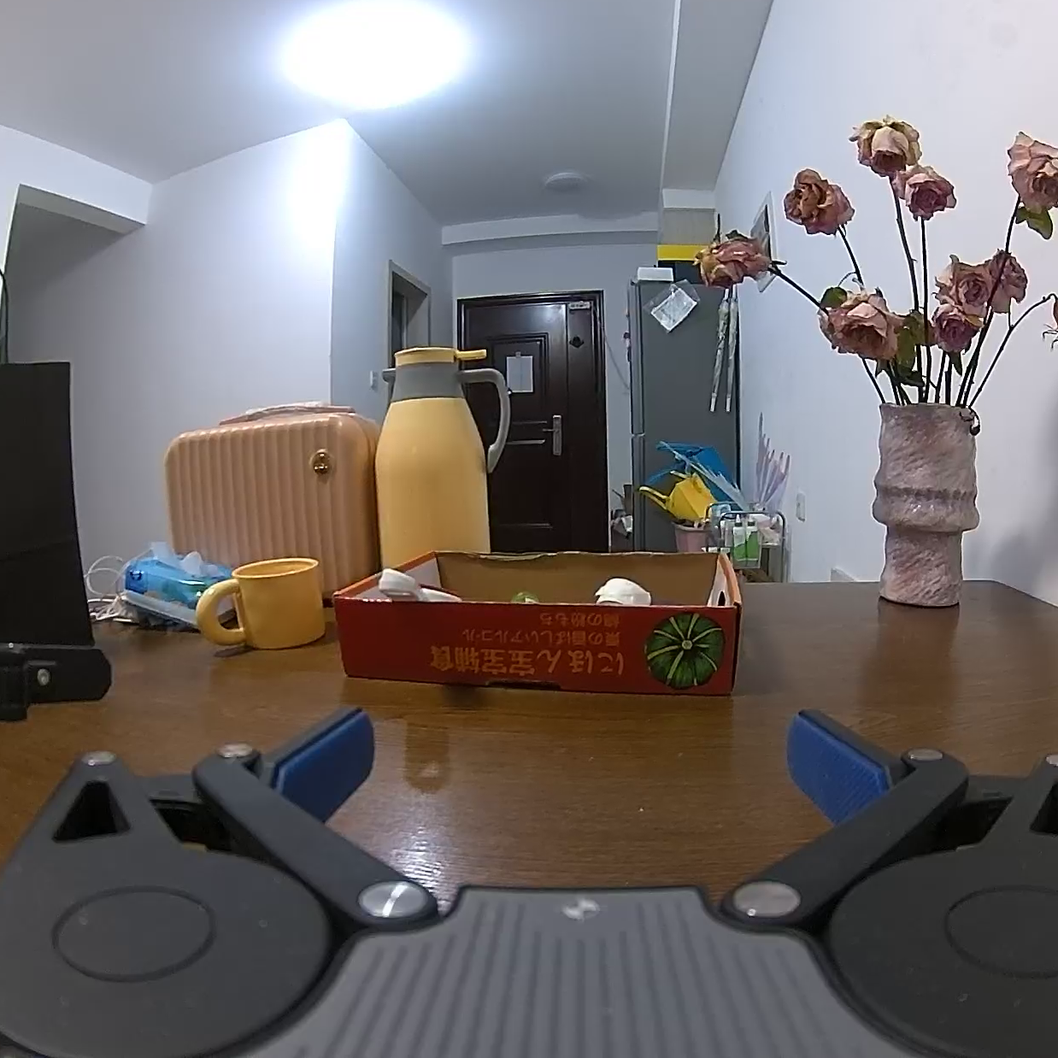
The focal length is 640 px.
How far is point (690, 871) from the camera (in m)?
0.263
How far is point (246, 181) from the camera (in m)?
2.607
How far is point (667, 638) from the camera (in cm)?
46.0
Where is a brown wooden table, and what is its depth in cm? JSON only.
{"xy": [923, 717], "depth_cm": 39.8}
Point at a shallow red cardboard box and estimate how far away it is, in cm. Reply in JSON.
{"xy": [538, 653], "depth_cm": 47.8}
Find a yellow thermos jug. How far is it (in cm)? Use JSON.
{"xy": [433, 461], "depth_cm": 71.8}
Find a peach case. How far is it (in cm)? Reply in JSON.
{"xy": [265, 486], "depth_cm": 72.1}
